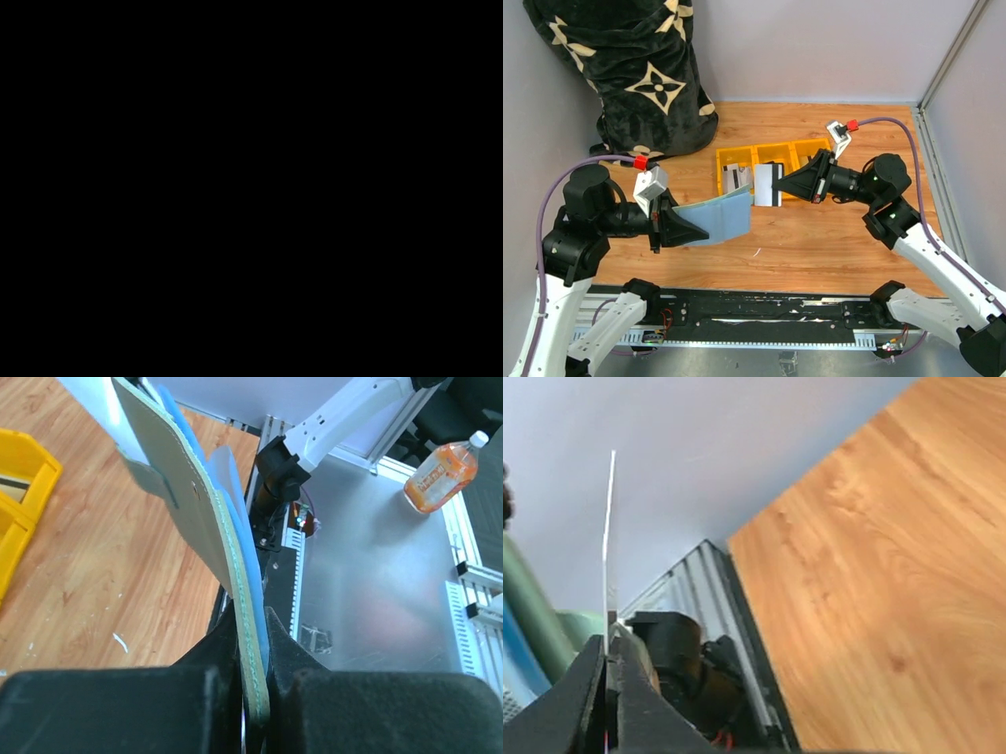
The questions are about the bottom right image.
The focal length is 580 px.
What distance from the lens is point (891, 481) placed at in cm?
68.9

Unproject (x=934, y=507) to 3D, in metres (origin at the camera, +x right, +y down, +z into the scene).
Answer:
(0.175, -0.058, 0.625)

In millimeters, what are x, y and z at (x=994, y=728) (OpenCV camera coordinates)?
(171, 118, 460)

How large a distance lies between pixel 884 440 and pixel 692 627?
1.133 feet

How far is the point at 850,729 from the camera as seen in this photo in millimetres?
532

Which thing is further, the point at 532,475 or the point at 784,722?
the point at 532,475

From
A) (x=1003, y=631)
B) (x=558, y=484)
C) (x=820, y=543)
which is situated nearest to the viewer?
(x=1003, y=631)

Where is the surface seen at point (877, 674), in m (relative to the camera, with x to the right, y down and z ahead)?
(0.107, 0.098, 0.550)

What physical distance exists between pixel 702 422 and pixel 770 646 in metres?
0.31

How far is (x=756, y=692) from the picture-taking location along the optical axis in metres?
0.63

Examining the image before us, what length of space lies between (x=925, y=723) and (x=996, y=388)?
0.38 meters

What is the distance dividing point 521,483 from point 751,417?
323 mm

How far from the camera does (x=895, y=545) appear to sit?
2.068 ft

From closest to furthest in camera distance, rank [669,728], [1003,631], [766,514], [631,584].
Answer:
[669,728]
[1003,631]
[766,514]
[631,584]

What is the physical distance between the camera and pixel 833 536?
0.70 meters

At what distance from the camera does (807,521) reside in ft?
2.44

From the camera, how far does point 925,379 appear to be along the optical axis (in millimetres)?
762

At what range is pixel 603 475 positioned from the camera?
770mm

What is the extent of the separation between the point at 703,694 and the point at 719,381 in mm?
400

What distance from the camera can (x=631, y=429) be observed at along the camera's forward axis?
29.32 inches

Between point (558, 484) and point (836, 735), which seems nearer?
point (836, 735)

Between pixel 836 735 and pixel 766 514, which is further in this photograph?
pixel 766 514

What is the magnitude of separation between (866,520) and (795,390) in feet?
0.69
